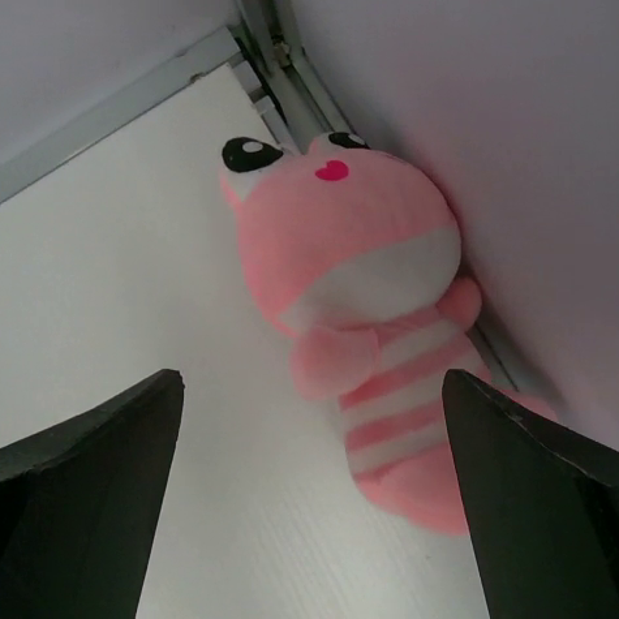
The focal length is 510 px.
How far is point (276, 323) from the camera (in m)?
0.221
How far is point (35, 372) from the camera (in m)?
0.308
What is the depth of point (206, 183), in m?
0.309
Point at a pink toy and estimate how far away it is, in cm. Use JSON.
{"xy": [348, 237], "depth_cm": 20.4}
